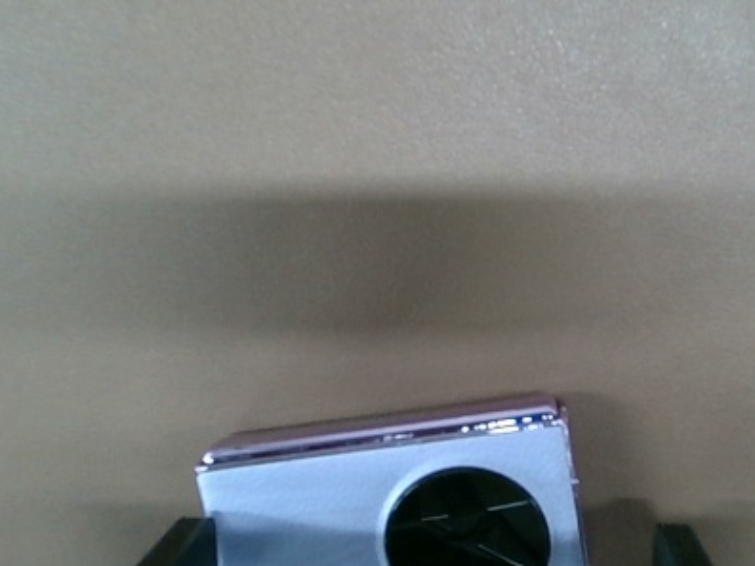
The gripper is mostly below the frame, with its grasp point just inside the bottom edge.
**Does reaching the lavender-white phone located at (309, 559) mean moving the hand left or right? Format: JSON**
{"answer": "left"}

